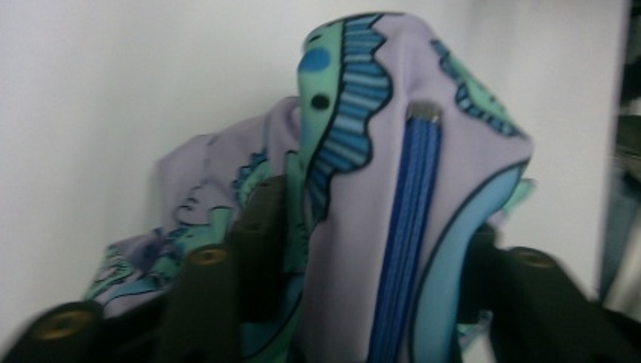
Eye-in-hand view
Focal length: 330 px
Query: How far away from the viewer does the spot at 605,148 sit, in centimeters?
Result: I'd estimate 26.2 centimeters.
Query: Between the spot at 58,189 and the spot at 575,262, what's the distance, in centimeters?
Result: I get 36.8 centimeters.
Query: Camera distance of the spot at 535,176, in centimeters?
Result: It's 25.1 centimeters away.
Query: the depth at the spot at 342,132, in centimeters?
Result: Roughly 7.8 centimeters.
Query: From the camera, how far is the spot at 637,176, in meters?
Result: Approximately 0.334 meters.
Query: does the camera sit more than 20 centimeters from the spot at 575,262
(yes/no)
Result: yes
